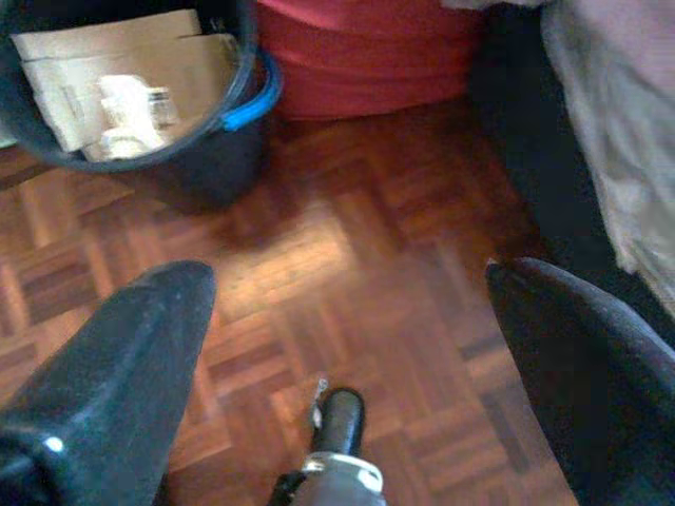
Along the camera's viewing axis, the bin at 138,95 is 0.578 metres out.
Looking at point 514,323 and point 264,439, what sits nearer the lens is point 514,323.
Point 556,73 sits 0.421 metres from the camera.
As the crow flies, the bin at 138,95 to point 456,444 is 0.655 metres.
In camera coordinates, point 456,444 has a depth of 0.605 metres.
